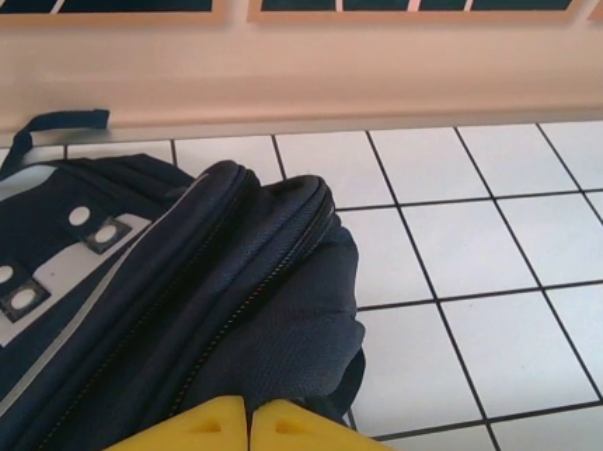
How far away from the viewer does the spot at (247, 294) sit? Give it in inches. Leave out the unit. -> 4.7
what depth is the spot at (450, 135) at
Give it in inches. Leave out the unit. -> 23.7
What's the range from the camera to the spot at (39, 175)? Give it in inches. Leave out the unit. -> 15.3
